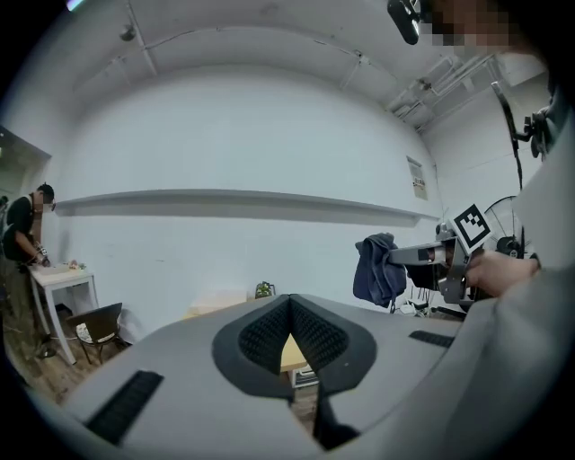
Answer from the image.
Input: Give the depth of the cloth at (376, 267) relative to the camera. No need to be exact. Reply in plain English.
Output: About 217 mm from the camera.
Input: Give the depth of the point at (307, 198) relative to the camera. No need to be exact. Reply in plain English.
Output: About 963 mm from the camera.
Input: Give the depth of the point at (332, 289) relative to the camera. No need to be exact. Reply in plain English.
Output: About 1068 mm from the camera.
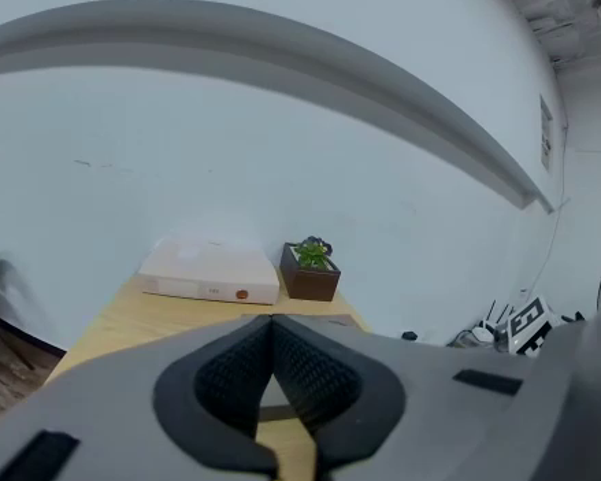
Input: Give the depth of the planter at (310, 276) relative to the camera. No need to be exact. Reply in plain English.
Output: About 557 mm from the camera.
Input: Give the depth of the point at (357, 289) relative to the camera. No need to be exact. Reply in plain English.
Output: About 883 mm from the camera.
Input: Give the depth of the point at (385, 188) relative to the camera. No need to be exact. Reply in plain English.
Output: About 778 mm from the camera.
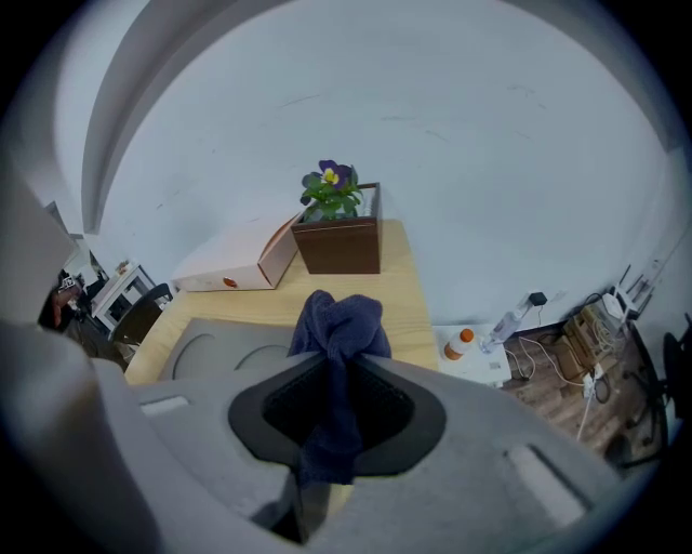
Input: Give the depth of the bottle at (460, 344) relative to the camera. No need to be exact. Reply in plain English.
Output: About 434 mm from the camera.
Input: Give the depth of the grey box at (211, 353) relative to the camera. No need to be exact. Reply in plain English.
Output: About 145 mm from the camera.
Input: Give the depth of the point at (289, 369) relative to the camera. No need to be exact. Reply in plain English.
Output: About 77 mm from the camera.
